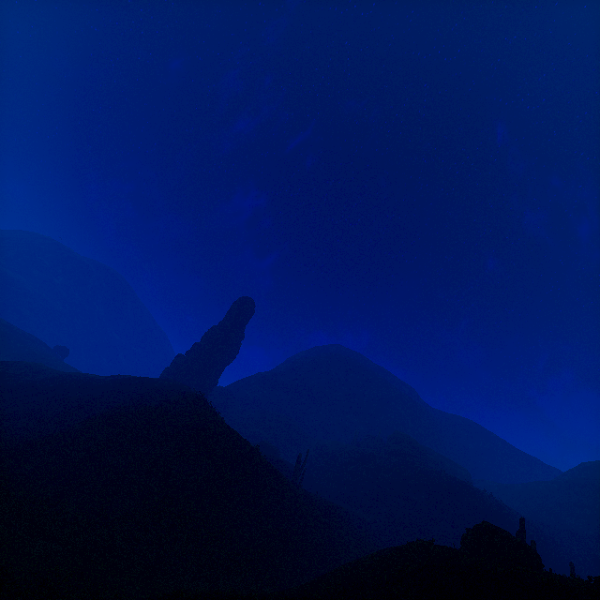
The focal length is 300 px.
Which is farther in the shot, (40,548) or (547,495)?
(547,495)

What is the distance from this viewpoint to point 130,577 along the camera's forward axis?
16.7 metres

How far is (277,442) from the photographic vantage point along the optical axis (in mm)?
66625

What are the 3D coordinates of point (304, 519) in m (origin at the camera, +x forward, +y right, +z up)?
(30.66, 0.43, -22.47)

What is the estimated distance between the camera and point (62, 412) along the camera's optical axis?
120ft

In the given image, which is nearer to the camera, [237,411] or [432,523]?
[432,523]

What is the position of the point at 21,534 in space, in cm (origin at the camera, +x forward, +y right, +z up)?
(1558, -1448, -1219)

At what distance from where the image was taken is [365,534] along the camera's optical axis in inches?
1420

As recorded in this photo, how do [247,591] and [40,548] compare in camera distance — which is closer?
[40,548]

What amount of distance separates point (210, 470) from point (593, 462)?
77.5m

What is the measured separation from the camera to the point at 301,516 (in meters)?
30.9

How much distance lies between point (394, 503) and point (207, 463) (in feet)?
104

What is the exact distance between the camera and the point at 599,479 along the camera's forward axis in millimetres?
54125

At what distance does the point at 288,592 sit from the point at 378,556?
5998mm

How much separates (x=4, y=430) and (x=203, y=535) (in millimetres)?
26663

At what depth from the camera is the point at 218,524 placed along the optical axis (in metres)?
23.4

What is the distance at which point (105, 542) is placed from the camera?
754 inches

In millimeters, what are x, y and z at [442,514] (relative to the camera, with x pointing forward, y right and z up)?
(42000, 19884, -29991)

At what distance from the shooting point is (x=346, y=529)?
34.8 m

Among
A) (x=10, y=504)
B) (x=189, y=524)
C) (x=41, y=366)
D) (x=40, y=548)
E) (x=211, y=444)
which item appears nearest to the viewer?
(x=40, y=548)

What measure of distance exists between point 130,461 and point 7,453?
9.82m

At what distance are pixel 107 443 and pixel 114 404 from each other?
45.5 ft

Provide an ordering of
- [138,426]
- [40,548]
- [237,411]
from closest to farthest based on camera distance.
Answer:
1. [40,548]
2. [138,426]
3. [237,411]
